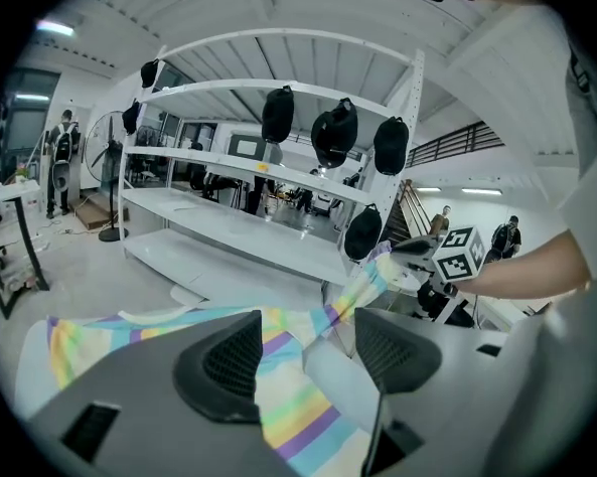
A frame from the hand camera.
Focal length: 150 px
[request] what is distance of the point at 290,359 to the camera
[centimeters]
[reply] 24
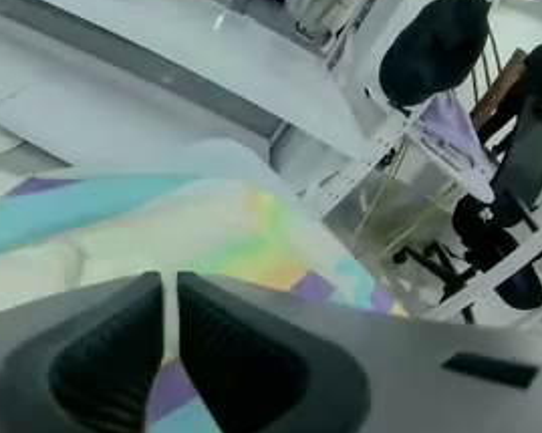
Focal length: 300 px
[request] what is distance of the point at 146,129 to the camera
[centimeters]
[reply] 98
